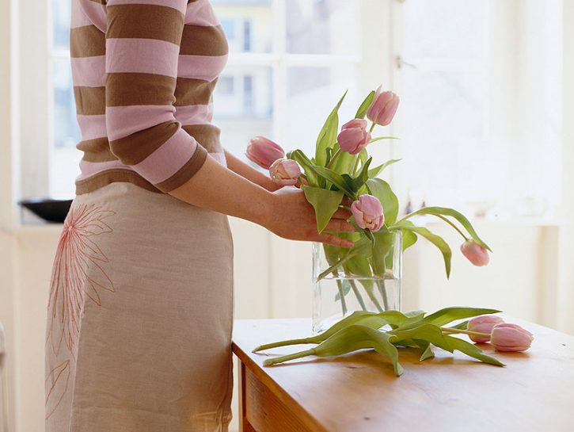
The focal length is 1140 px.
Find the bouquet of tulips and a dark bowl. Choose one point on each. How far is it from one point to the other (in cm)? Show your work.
Bouquet of tulips: at (412, 336), depth ≈ 167.9 cm
Dark bowl: at (47, 208), depth ≈ 312.9 cm
Gap across the image ≈ 86.4 cm
Depth gap = 312.9 - 167.9 = 145.0 cm
Distance = √(gap across the image² + depth gap²) = √(86.4² + 145.0²) = 168.8 cm
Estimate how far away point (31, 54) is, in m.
3.23
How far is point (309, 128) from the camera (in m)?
3.46
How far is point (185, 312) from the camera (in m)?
1.68
